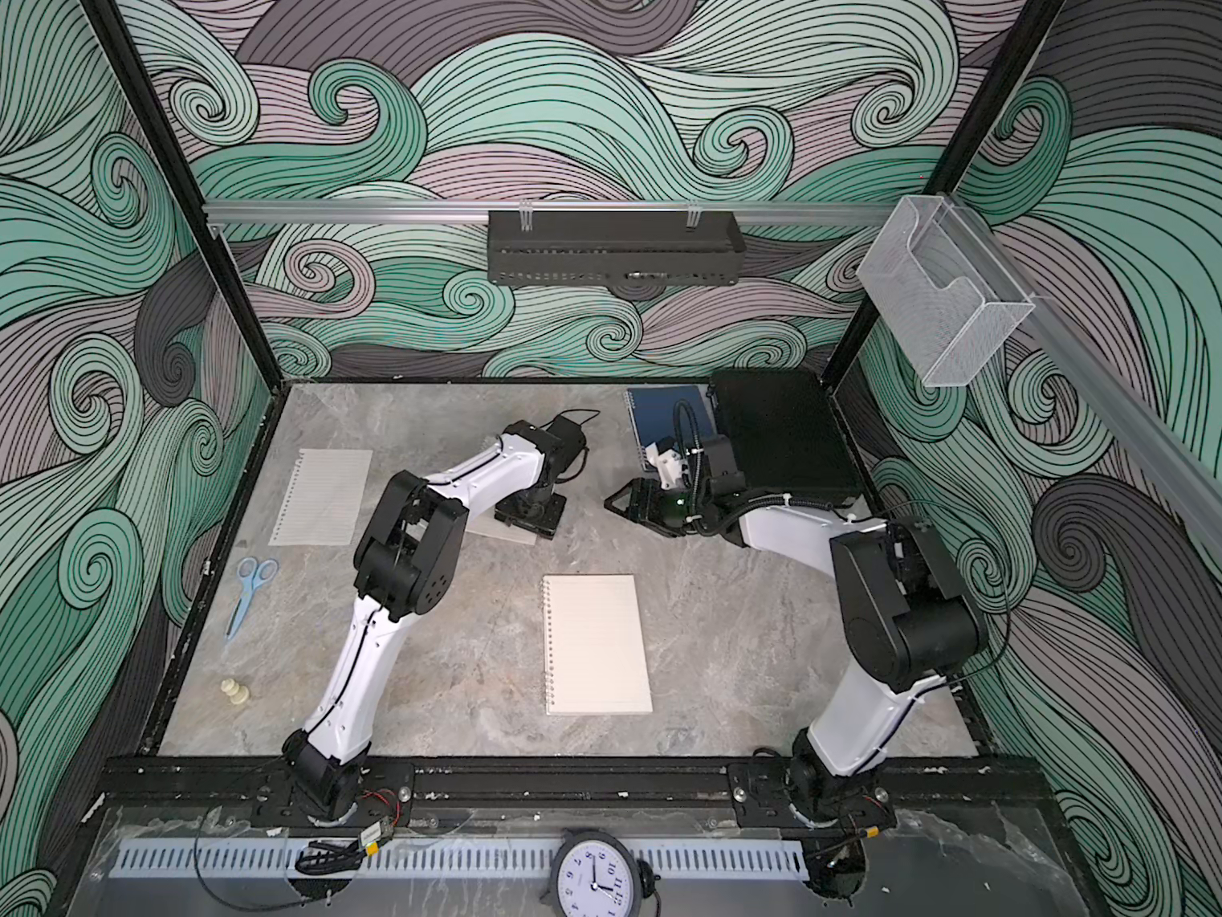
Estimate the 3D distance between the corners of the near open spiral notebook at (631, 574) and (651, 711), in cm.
20.2
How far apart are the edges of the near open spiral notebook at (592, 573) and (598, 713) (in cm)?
20.6
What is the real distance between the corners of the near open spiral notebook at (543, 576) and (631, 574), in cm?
14.3
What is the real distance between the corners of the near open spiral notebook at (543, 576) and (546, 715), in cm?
20.1
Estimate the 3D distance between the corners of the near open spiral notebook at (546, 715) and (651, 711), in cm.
14.8
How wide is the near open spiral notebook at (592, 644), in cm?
15.0
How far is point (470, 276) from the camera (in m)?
1.096
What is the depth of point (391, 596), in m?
0.602
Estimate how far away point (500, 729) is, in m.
0.804
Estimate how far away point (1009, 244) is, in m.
0.818
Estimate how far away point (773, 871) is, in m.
0.702
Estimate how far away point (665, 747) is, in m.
0.788
